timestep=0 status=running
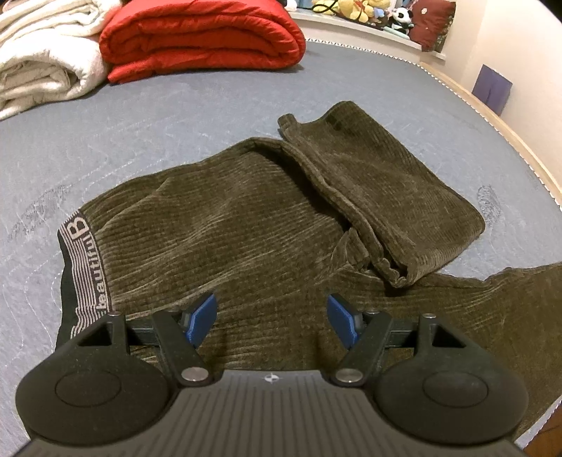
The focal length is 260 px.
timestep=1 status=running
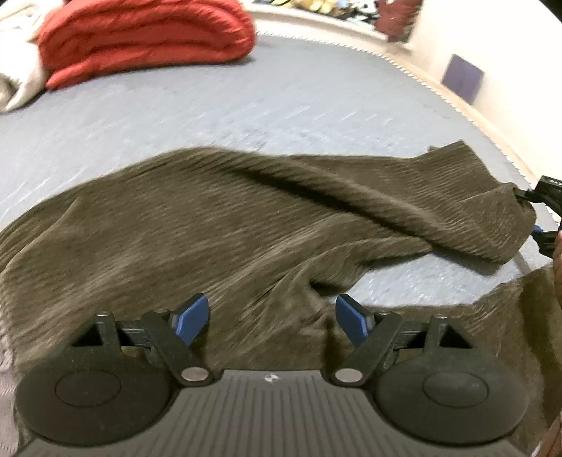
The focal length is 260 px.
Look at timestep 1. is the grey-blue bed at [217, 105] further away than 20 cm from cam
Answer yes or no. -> yes
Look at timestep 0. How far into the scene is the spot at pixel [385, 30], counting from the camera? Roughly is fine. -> 104 cm
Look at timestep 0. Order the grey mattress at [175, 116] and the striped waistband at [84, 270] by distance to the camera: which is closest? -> the striped waistband
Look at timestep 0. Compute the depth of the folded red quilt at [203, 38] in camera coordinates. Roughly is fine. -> 53 cm
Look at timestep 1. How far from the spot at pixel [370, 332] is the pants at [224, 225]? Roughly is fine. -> 17 cm
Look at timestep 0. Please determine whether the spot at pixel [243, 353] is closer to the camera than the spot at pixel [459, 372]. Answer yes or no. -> no
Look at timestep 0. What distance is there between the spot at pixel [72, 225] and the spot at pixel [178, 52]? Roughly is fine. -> 58 cm
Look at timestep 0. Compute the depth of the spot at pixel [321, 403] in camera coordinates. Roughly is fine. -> 5 cm
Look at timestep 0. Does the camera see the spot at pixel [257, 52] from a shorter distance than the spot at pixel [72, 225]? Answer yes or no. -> no
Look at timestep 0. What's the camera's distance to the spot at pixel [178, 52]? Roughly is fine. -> 55 cm
